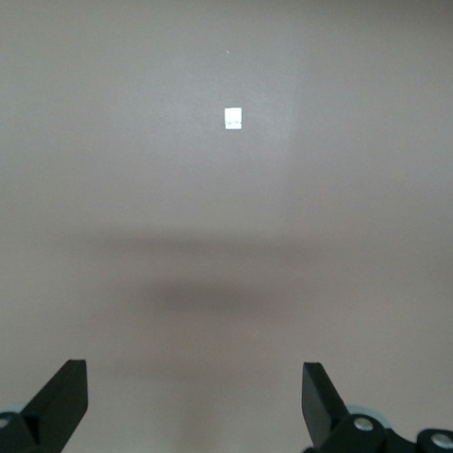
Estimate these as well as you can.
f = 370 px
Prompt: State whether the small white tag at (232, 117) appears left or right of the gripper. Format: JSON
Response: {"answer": "right"}

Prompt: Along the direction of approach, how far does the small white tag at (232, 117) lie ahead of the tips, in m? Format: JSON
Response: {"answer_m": 0.397}

